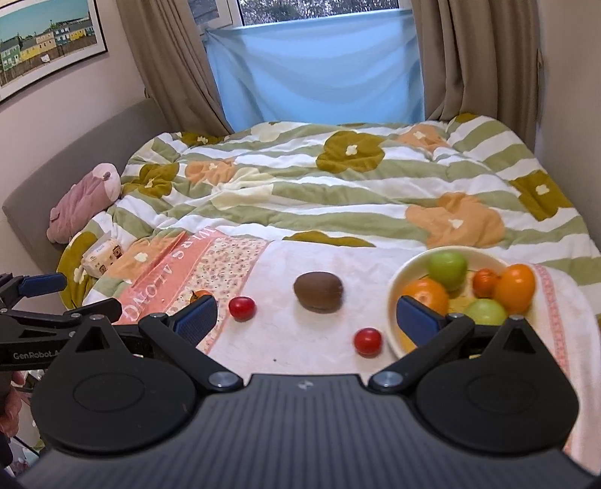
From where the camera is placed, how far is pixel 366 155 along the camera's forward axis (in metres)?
0.927

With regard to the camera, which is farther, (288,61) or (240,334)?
(288,61)

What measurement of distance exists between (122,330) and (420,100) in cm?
158.5

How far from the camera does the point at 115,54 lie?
1117 millimetres

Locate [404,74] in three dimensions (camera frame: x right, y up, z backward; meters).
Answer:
(0.524, 0.816, -1.228)

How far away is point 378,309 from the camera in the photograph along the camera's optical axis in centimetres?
33.9

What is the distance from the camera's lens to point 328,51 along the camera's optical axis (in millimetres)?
1245

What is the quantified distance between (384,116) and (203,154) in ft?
3.154

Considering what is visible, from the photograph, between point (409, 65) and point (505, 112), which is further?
point (409, 65)

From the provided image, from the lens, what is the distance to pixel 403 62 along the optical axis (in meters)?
1.188

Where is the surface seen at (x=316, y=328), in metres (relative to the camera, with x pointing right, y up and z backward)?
(0.015, -0.121, -0.337)

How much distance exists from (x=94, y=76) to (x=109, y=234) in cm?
98.8

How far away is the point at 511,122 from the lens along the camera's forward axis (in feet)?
3.403

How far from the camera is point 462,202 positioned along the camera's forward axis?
71.3 centimetres

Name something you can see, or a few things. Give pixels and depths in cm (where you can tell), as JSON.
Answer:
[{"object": "brown kiwi", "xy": [318, 292], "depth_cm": 34.5}, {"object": "cream bowl", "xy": [400, 280], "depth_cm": 33.4}, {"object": "small orange fruit", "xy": [199, 295]}]

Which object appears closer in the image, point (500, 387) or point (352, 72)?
point (500, 387)

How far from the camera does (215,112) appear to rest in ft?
4.815

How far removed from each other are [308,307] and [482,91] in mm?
1196
